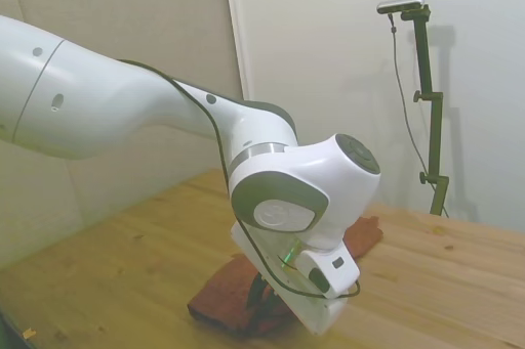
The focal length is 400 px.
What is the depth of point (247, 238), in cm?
60.2
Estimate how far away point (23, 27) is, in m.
0.358
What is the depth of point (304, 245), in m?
0.504
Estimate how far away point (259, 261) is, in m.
0.591
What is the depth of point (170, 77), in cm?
48.6
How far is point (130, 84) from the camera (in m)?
0.393
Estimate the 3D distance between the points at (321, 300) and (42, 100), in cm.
40.3
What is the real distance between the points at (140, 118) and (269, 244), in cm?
27.1
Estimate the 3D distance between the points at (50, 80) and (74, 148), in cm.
6.5
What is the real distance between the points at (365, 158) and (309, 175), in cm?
7.1
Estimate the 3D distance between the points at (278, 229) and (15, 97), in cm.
28.9
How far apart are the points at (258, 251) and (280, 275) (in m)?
0.047
